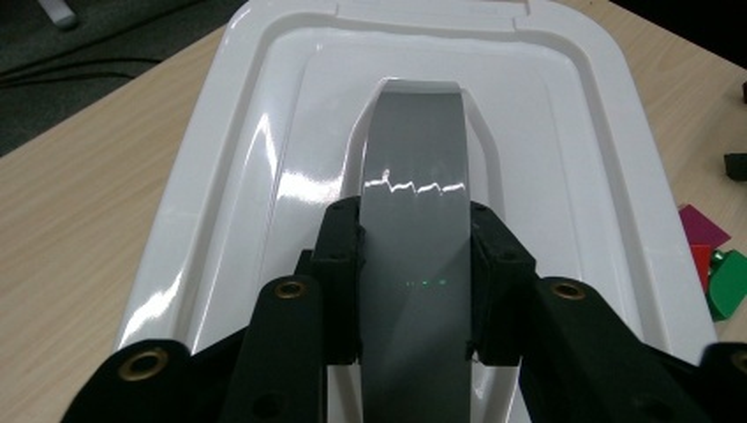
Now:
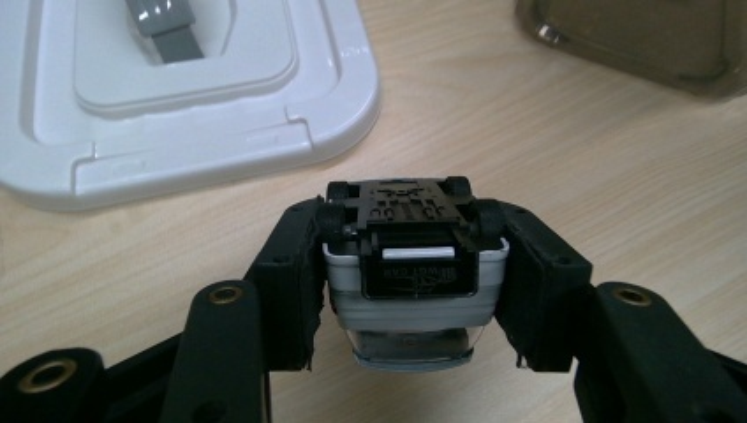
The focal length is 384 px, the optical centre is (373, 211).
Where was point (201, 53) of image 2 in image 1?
out of view
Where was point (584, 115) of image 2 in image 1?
out of view
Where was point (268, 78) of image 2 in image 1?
out of view
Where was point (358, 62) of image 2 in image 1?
out of view
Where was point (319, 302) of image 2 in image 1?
on the gripper
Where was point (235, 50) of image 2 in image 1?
out of view
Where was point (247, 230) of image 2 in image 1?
out of view
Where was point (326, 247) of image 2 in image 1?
on the gripper
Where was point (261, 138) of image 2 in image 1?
out of view
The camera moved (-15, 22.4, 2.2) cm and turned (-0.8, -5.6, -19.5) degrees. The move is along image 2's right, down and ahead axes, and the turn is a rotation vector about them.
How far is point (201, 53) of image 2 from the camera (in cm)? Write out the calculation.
Match in image 1: out of view, so can't triangulate
Estimated depth ≈ 17.7 cm
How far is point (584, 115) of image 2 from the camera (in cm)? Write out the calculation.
Match in image 1: out of view, so can't triangulate
Estimated depth ≈ 18.9 cm
